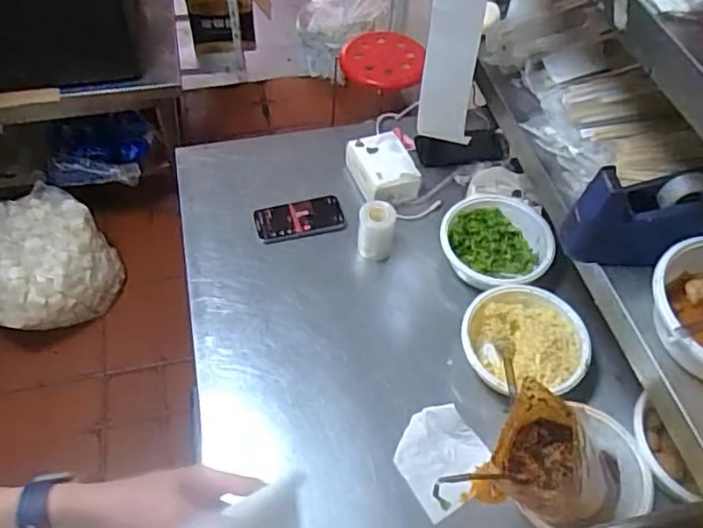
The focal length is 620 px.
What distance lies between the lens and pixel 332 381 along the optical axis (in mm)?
872

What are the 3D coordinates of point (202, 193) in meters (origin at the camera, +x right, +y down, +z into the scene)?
(-0.264, -0.125, 1.094)

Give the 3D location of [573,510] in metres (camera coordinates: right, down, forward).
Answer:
(0.253, 0.281, 0.706)

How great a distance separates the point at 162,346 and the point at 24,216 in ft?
1.767

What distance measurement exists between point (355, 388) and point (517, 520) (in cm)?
26.7

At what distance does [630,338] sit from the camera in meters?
0.683

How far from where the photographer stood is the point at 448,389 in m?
0.862

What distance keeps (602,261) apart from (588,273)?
2.5 cm

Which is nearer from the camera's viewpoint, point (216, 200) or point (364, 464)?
point (364, 464)

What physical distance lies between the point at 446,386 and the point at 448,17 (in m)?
0.531

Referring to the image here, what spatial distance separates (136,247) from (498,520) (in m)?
1.604

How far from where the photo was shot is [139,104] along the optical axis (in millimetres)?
1752

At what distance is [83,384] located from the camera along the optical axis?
1.770 m

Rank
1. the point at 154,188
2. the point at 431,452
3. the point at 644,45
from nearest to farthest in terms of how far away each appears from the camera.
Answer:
1. the point at 644,45
2. the point at 431,452
3. the point at 154,188

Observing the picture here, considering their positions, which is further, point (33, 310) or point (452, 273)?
point (33, 310)

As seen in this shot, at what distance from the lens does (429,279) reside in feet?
3.215

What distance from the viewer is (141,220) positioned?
204.7 cm

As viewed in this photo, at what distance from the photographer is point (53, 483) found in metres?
0.454

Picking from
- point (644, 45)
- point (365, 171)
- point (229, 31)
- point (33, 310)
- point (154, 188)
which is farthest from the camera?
point (229, 31)

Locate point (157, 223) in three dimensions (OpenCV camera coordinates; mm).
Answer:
(-641, -135, 2044)

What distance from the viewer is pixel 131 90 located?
172.6cm

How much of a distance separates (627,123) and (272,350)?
57.8 centimetres

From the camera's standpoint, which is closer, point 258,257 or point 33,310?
point 258,257
